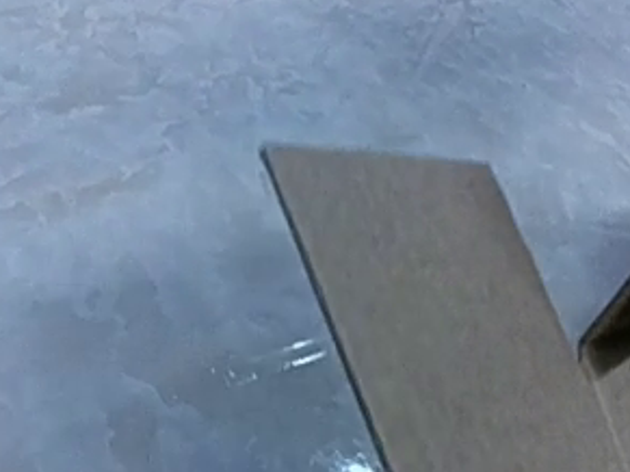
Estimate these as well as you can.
Q1. Camera-to-spot at <139, 470> range? [centimetres]
A1. 20.0 cm

Q2. Would you say the spot at <133, 286> lies more than 12 cm from where the camera is?
A2. yes

Q3. Along the viewing direction, how far away is the spot at <447, 280>? [centimetres]
A3. 11.6 cm

